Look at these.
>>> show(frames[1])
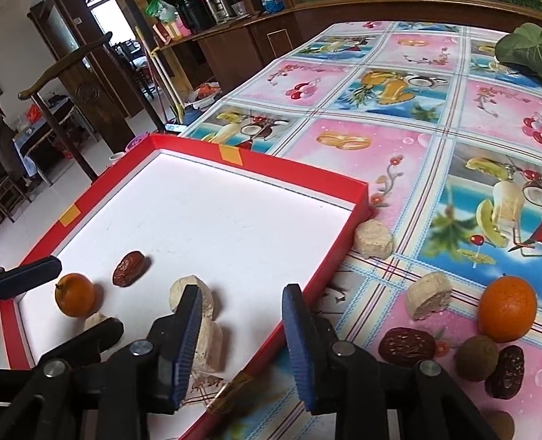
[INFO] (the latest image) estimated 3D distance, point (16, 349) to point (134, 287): 13.8 centimeters.
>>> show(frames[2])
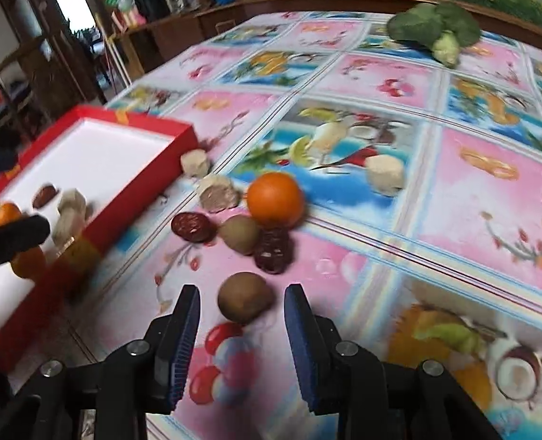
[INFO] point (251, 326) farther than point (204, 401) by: 2.3 centimeters.
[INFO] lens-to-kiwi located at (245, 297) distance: 13.4 centimeters.
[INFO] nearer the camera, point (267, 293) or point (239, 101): Point (267, 293).
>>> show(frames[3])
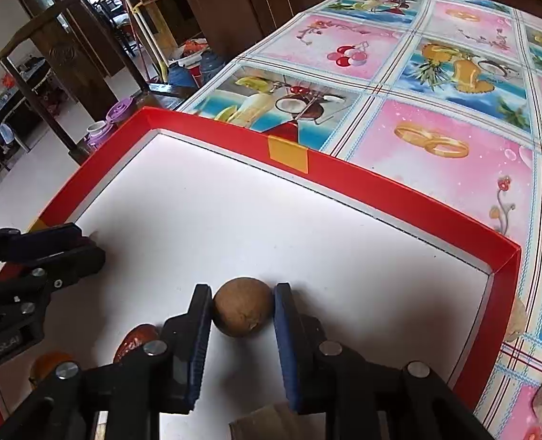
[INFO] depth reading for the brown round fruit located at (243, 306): 11.1 centimeters.
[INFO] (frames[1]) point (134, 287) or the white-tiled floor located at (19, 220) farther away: The white-tiled floor located at (19, 220).
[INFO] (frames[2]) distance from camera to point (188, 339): 9.0 centimeters.
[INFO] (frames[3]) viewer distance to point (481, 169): 14.8 centimeters.
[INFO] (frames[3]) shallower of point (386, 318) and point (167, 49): Point (386, 318).
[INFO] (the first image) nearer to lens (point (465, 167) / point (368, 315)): Point (368, 315).
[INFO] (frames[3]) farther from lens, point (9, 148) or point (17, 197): Point (9, 148).
